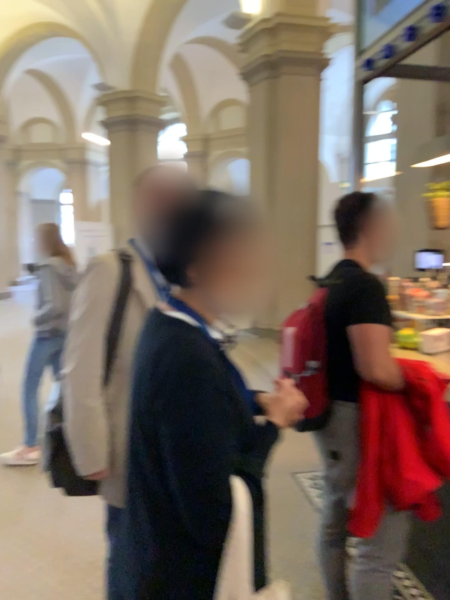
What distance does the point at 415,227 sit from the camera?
12.3ft

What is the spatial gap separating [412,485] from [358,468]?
0.55ft

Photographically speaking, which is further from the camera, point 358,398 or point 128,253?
point 358,398

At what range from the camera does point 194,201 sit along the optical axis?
36.0 inches

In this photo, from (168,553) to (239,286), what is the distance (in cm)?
51

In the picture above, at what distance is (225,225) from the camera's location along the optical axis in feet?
2.96

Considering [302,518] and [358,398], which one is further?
[302,518]

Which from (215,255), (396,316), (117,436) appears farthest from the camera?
(396,316)

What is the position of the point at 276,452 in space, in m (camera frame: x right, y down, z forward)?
(0.35, 1.08, 3.52)

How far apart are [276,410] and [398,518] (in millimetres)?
914

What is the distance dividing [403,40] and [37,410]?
10.1ft

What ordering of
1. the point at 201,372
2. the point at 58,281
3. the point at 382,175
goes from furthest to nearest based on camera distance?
the point at 382,175, the point at 58,281, the point at 201,372

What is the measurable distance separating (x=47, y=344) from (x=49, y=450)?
198 cm

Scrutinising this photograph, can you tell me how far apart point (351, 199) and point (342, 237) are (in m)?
0.14

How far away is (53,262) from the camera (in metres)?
3.56

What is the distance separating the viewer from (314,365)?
168 cm

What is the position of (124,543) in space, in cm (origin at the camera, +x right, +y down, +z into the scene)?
(-21, 51, 104)

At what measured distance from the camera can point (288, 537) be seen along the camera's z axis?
2572 millimetres

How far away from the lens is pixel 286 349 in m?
1.86

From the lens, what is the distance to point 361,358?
1.60 m

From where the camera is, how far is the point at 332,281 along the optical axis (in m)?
1.76

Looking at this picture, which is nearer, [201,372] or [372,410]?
[201,372]

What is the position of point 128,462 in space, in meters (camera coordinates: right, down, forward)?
(-0.20, 0.34, 1.05)
